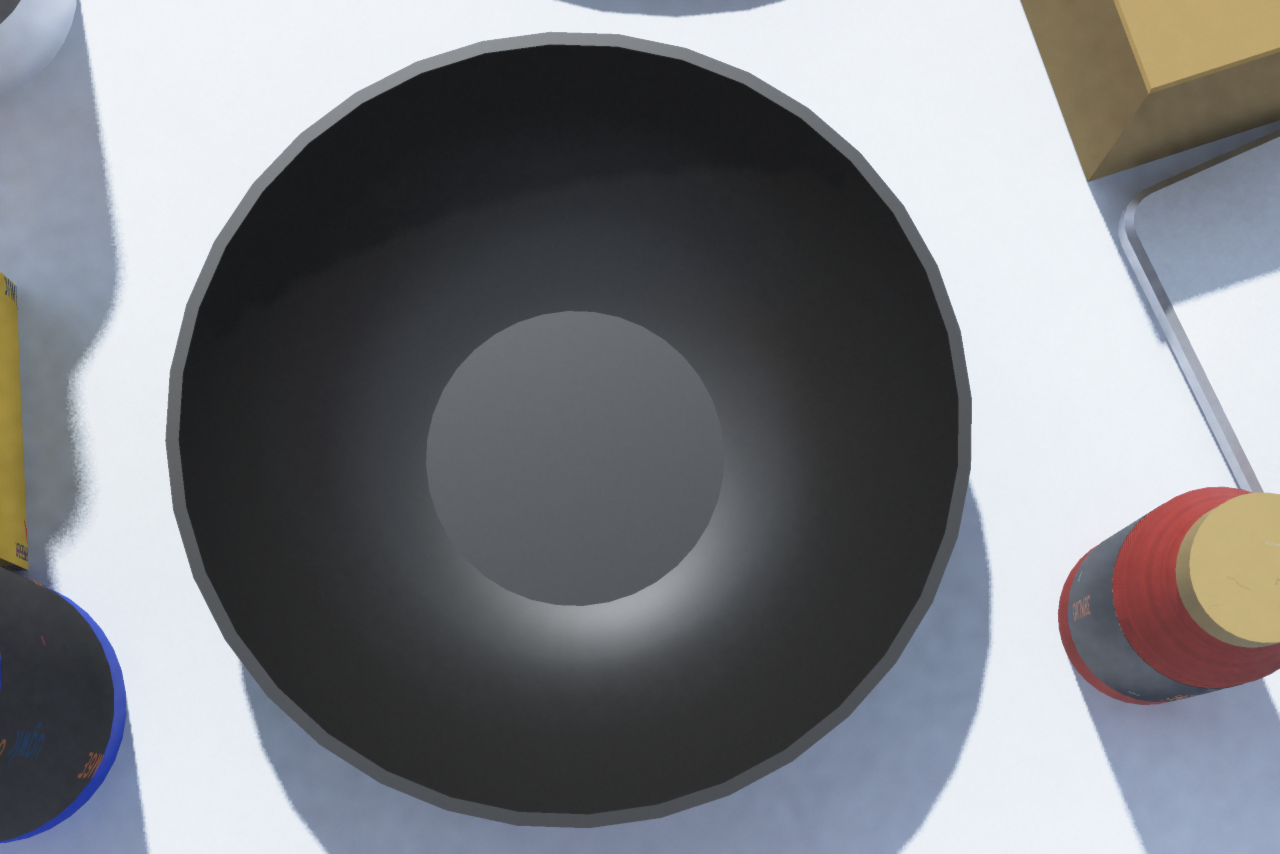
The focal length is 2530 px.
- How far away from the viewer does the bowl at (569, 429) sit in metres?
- Approximately 0.623 m.
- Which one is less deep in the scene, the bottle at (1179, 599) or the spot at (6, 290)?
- The bottle at (1179, 599).
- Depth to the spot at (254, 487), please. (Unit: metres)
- Approximately 0.592 m.
